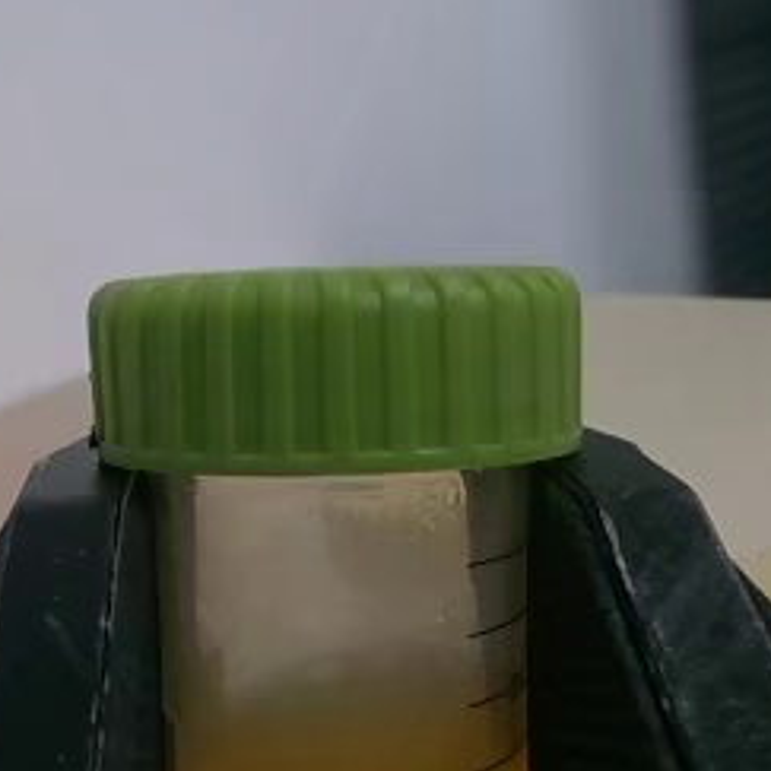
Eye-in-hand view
In camera coordinates, the dark green ribbed cap has a depth of three inches.
